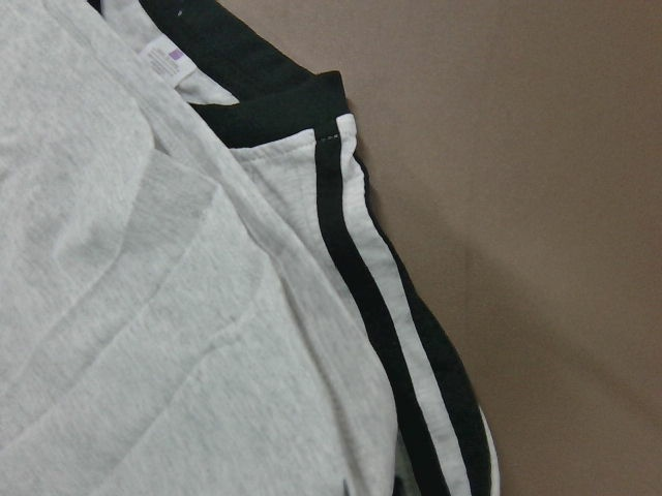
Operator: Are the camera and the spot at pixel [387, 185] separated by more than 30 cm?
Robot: no
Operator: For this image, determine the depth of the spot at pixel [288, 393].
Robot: roughly 19.6 cm
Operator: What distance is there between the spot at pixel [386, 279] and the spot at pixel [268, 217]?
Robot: roughly 5.7 cm
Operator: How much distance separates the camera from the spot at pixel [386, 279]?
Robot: roughly 19.4 cm
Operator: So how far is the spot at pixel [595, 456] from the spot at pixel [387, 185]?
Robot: roughly 13.0 cm
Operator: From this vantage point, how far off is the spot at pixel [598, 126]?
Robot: roughly 18.8 cm
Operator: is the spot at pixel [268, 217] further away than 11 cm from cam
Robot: yes
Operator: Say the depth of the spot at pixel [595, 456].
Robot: roughly 17.7 cm
